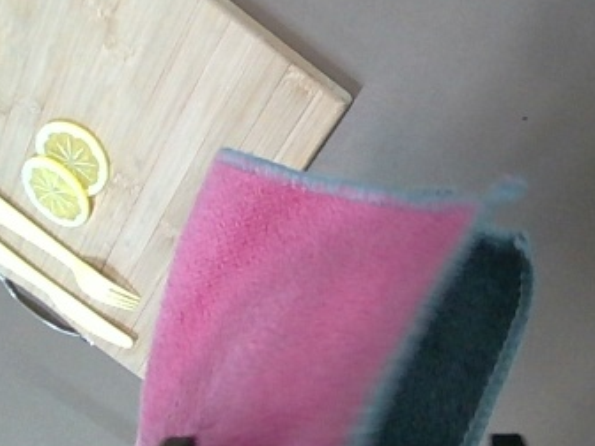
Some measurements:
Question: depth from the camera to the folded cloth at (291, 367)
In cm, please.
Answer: About 15.2 centimetres

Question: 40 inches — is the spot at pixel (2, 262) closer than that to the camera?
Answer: Yes

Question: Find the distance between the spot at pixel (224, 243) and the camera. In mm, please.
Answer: About 187 millimetres

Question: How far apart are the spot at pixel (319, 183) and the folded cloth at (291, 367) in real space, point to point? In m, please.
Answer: About 0.050 metres

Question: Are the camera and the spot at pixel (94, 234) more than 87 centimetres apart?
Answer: No

